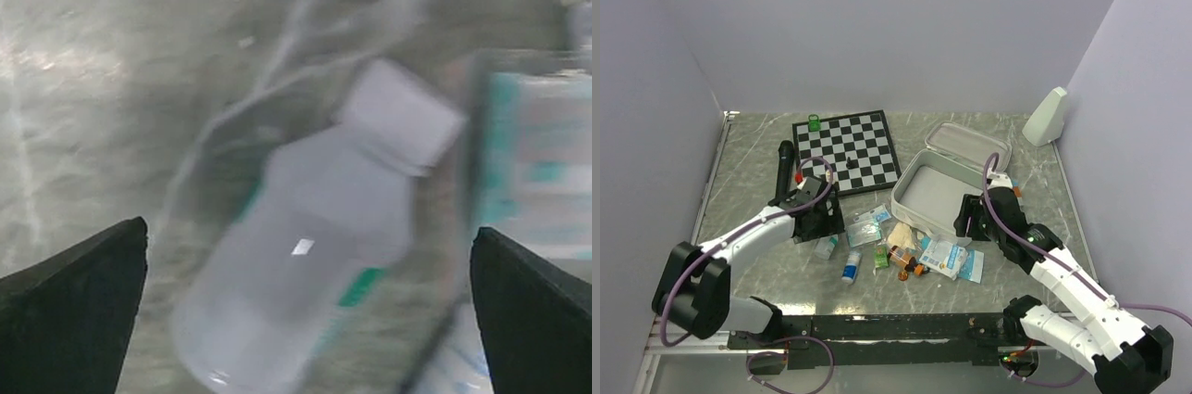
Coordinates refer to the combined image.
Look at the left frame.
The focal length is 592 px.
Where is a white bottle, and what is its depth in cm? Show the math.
Pixel: (296, 292)
Edge pixels: (253, 196), (380, 276)
Apparent size = √((380 - 253)² + (276 - 196)²) = 150 px
Actual size ≈ 4.0 cm
Depth = focal length × actual size / apparent size = 592 × 4.0 / 150 = 15.8 cm
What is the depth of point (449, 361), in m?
0.20
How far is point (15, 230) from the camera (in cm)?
18.5
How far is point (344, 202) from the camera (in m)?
0.15
